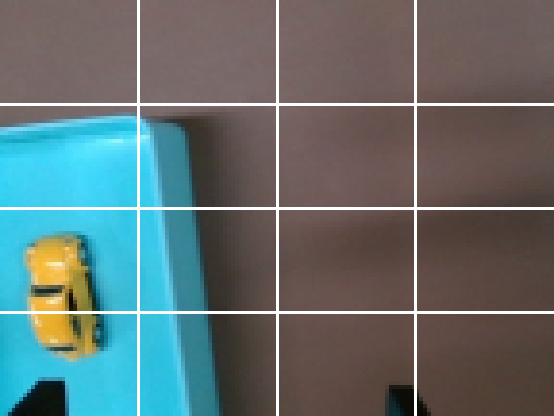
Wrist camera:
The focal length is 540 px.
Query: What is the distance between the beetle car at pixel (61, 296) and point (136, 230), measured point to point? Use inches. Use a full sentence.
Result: In the real scene, the beetle car at pixel (61, 296) and point (136, 230) are separated by 3.0 inches, point to point.
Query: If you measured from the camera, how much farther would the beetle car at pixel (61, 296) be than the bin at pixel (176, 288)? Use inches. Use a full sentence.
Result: Taking the bin at pixel (176, 288) as the reference, the beetle car at pixel (61, 296) is farther away by 3.2 inches.
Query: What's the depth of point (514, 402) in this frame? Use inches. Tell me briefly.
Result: The picture puts point (514, 402) at a depth of 16.8 inches.
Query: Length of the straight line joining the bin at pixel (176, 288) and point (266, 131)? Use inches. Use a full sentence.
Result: The distance of the bin at pixel (176, 288) from point (266, 131) is about 5.4 inches.
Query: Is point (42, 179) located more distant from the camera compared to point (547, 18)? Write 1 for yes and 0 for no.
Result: 1
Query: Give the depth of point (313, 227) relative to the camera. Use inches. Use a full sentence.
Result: From where the picture was taken, point (313, 227) is about 16.3 inches away.
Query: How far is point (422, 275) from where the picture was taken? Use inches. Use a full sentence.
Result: From the viewpoint of this photo, point (422, 275) is 16.3 inches away.
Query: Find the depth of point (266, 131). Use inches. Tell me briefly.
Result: In camera coordinates, point (266, 131) has a depth of 15.9 inches.
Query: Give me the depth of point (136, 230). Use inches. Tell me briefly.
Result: The camera sees point (136, 230) at a depth of 16.9 inches.
